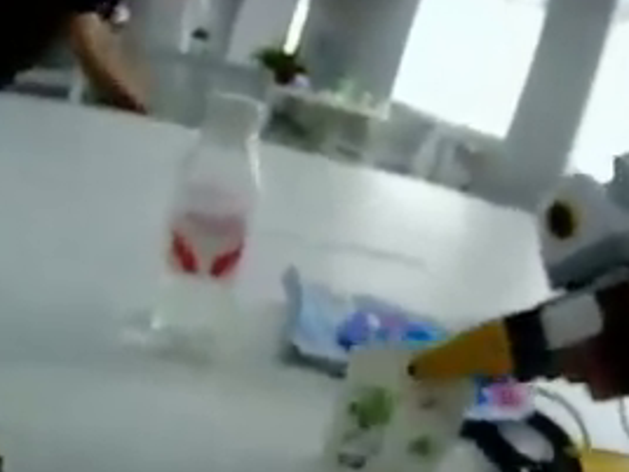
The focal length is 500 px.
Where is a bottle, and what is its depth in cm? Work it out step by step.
Location: (212, 207)
Opposite edges: (172, 215), (248, 231)
Span in the image = sqrt((248 - 172)^2 + (231 - 215)^2) = 78 px
Actual span ≈ 4.9 cm
Depth = focal length * actual span / span in the image = 500 * 4.9 / 78 = 31.4 cm
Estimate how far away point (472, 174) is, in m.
2.961
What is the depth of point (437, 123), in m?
3.056
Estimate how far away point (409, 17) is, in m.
4.317
